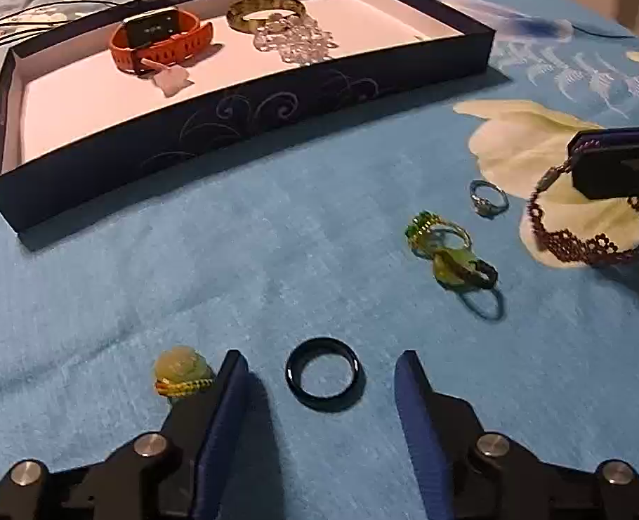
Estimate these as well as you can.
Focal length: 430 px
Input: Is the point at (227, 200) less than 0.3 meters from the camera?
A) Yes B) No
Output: A) Yes
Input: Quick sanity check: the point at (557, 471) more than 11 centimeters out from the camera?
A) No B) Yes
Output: A) No
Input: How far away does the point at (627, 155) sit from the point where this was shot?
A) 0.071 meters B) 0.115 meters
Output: B) 0.115 meters
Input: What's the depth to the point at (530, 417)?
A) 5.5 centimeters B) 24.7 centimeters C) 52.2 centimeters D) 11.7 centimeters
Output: D) 11.7 centimeters
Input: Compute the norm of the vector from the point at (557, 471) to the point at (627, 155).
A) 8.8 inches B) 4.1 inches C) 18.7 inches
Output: B) 4.1 inches
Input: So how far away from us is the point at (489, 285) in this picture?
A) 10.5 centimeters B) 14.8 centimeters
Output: B) 14.8 centimeters
